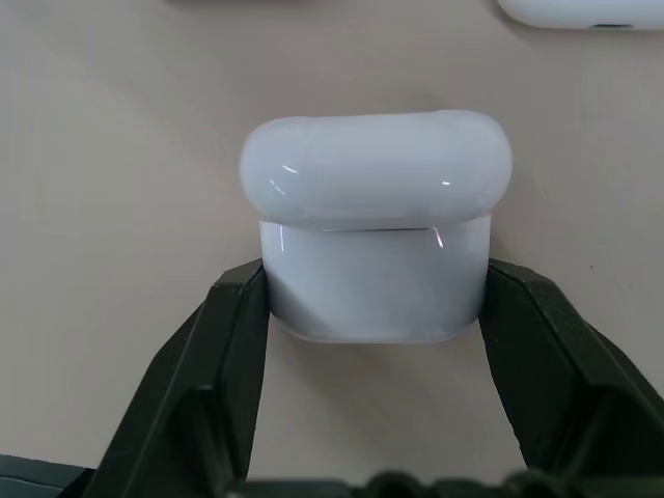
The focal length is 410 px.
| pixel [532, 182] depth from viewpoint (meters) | 0.09 |
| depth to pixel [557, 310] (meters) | 0.07 |
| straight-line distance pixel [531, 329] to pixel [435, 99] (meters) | 0.05 |
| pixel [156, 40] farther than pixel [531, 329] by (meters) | 0.03 |
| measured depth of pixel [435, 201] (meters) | 0.07 |
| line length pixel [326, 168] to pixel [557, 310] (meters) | 0.05 |
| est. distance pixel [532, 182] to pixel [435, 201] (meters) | 0.03 |
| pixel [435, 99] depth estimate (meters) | 0.09 |
